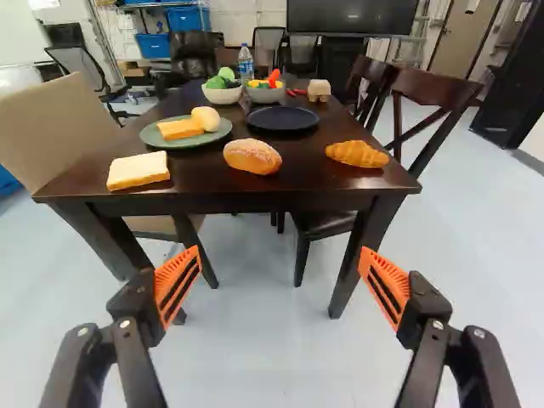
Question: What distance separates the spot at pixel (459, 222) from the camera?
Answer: 131 cm

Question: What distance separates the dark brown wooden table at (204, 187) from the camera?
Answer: 40 cm

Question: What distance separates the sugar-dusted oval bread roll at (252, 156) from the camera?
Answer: 41 cm

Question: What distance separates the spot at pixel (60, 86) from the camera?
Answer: 71 cm

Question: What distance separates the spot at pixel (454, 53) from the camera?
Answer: 361 cm

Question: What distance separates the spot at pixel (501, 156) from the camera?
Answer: 204 cm

